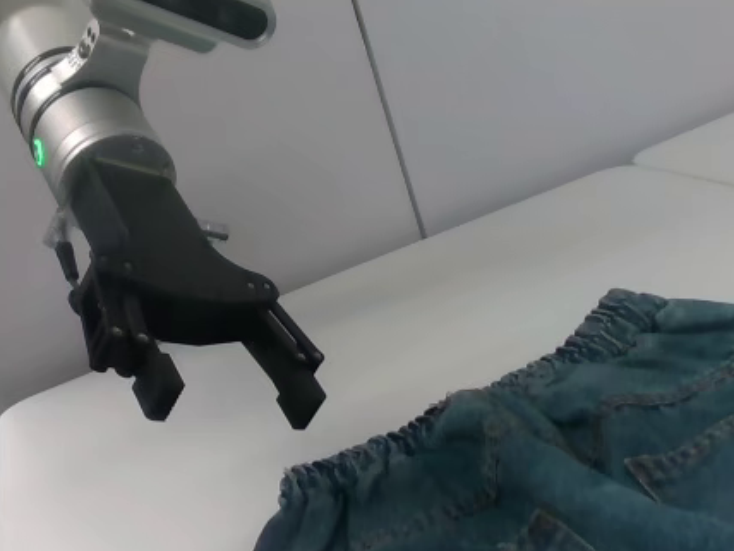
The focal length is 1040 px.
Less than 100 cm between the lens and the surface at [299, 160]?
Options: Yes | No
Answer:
Yes
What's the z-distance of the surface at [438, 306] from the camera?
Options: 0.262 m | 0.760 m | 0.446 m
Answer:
0.760 m
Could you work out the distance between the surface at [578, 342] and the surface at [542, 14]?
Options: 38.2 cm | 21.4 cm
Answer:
38.2 cm
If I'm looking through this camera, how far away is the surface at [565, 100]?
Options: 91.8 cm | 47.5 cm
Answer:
91.8 cm
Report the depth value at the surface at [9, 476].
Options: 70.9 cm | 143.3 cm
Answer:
70.9 cm
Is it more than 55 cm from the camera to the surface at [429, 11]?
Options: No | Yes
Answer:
Yes
